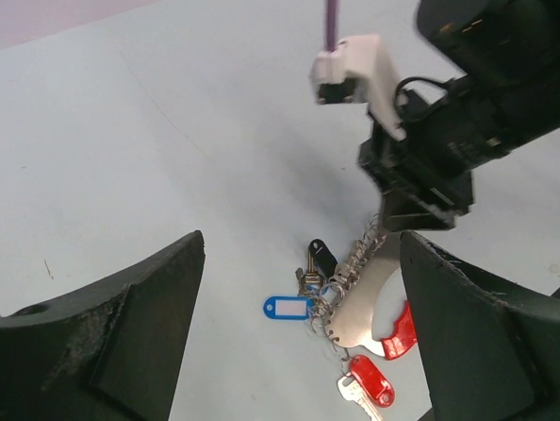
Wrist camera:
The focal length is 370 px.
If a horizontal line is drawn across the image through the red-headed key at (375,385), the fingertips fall above it.
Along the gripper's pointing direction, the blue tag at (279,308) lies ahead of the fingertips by 6.2 cm.
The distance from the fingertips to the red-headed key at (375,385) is 23.7 cm.
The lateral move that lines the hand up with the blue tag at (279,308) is 2.2 cm to the left.
